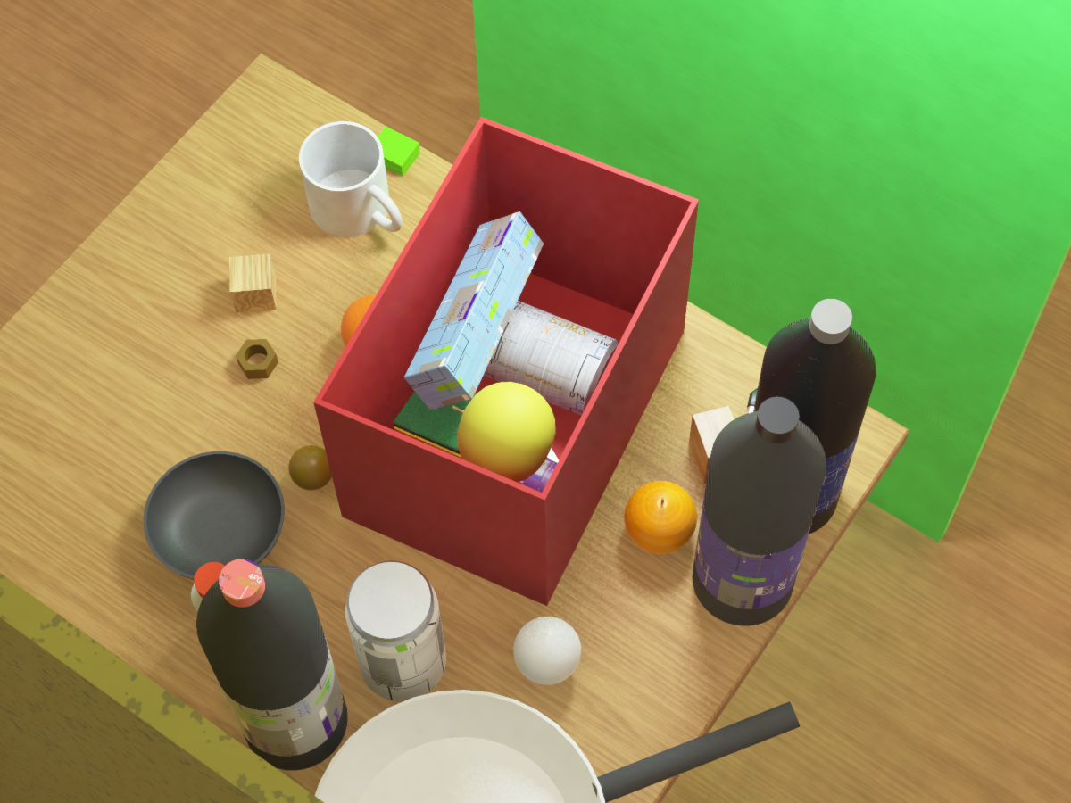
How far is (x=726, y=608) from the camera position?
1.630 meters

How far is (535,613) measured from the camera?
1.663 metres

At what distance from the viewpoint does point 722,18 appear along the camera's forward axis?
6.771ft

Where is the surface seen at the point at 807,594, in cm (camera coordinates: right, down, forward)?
(37.5, 26.6, 266.4)

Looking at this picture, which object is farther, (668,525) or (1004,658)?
(1004,658)

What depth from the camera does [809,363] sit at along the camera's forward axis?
4.801ft

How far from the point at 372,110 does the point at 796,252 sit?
0.958m

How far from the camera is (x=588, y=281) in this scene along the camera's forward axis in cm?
178.1

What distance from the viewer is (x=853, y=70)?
1.997 metres

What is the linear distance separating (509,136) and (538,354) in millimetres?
196

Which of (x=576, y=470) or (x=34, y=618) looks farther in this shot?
(x=576, y=470)

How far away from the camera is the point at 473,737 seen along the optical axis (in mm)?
1608

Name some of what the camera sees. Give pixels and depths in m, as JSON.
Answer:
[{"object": "cube", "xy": [253, 283], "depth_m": 1.775}, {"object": "nut", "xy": [256, 349], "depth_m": 1.777}]

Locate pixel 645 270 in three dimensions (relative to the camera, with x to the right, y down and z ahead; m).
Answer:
(0.098, -0.116, 1.719)

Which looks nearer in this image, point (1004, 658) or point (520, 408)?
point (520, 408)

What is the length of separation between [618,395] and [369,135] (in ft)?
1.279

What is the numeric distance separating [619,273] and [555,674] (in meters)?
0.377

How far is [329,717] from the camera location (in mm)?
1546
